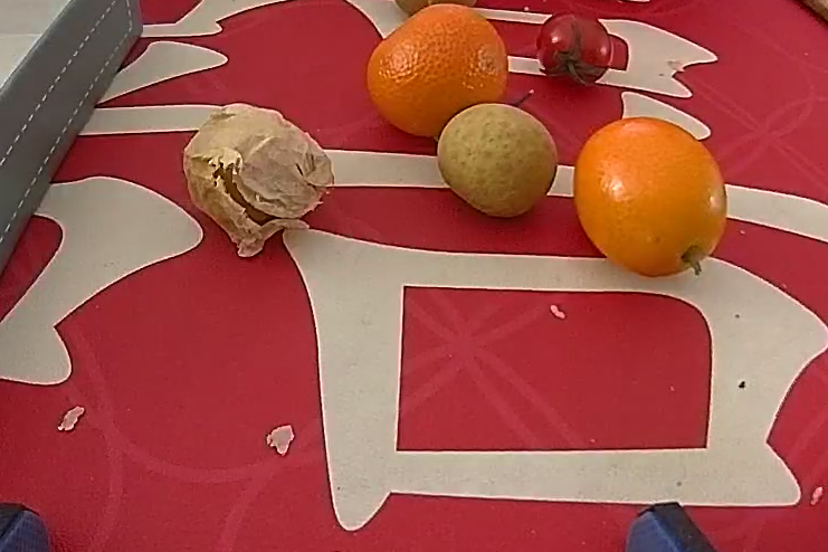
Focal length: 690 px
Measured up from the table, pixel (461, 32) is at 3.0 centimeters.
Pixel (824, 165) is 0.0 centimeters above the table.
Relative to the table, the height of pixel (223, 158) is 2.4 centimeters.
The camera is 11.4 centimeters above the table.
